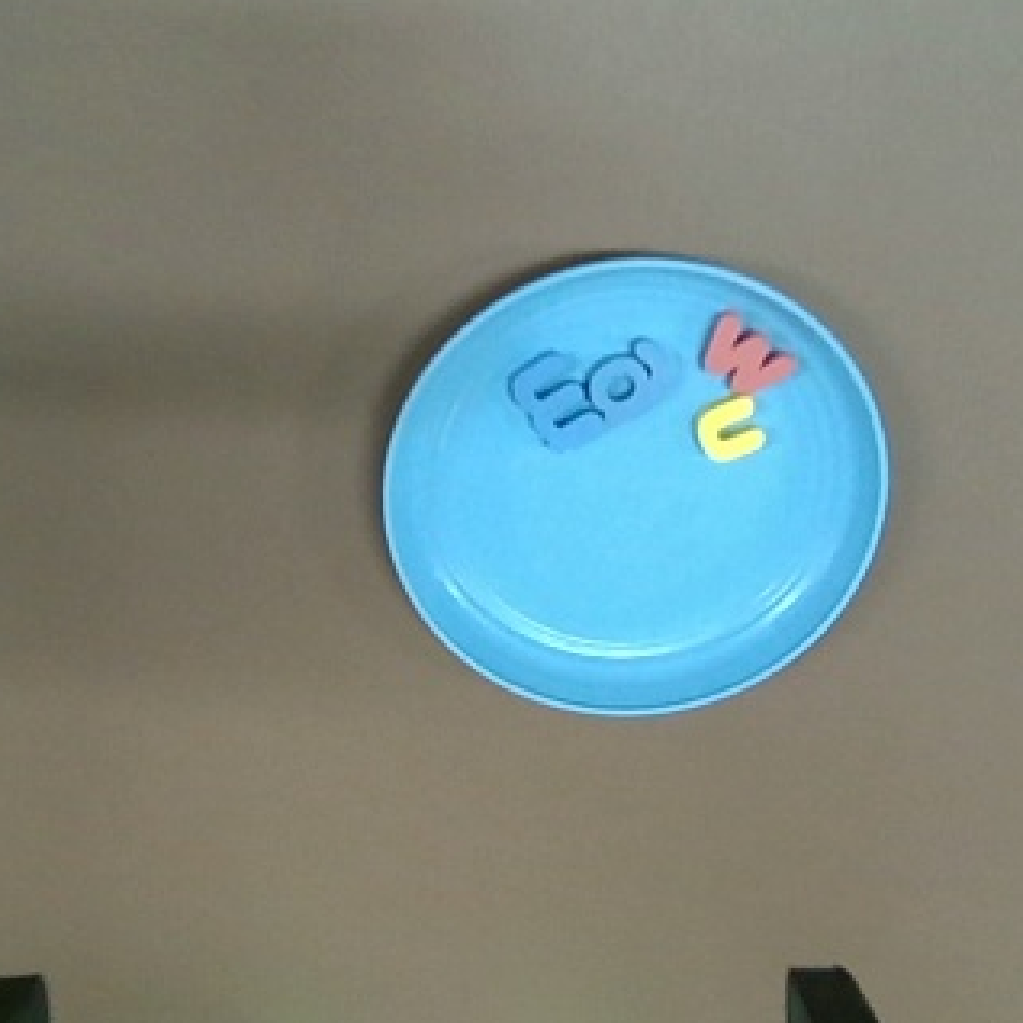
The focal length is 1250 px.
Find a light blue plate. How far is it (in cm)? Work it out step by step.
Pixel: (609, 571)
Endpoints: (384, 485), (886, 485)
Apparent span = 886 - 384 = 502 px
Actual span ≈ 19.7 cm
Depth = focal length × actual span / apparent span = 1250 × 19.7 / 502 = 49.1 cm
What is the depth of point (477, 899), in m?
0.611
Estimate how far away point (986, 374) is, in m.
0.489
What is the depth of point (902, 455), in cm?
50.4
